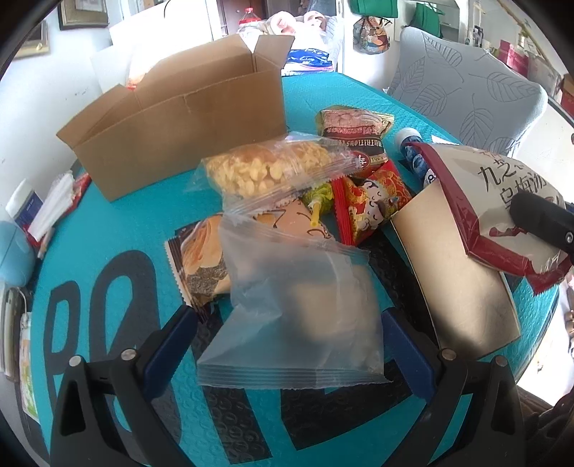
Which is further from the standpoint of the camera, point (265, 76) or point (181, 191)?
point (181, 191)

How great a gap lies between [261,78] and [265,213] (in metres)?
0.127

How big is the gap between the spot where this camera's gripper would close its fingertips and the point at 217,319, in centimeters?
4.3

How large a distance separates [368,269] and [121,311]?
0.178 metres

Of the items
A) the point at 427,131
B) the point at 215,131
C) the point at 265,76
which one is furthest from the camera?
the point at 427,131

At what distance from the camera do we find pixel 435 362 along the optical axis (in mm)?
56

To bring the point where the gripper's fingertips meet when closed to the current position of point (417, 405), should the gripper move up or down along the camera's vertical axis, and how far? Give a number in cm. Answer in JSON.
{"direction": "down", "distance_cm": 5.4}

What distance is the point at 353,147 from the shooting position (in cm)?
16.4

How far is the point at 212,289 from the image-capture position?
0.107 m

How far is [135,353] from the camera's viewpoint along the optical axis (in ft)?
0.200

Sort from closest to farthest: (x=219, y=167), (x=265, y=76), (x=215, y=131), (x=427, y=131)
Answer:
(x=219, y=167) → (x=265, y=76) → (x=215, y=131) → (x=427, y=131)

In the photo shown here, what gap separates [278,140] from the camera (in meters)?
0.139

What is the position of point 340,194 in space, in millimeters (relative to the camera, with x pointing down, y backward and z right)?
(-30, -130, 33)

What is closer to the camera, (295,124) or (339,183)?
(339,183)

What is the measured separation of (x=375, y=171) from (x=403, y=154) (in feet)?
0.206

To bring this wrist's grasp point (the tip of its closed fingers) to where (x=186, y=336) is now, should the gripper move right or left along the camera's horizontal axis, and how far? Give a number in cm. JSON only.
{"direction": "left", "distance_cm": 4.6}

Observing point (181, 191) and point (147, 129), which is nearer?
point (147, 129)

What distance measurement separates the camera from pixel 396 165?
0.628 feet

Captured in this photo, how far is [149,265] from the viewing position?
0.147 m

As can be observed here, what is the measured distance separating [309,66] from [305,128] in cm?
34.3

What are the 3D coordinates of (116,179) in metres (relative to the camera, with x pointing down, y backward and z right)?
(-0.070, -0.183, -0.187)

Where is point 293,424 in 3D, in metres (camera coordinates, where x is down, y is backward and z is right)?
(0.092, -0.084, 0.004)

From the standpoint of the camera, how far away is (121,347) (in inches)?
4.34

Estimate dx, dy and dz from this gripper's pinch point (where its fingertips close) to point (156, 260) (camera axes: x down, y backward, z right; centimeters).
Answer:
(-2.1, -1.9, -10.0)

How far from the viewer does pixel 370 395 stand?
89 millimetres
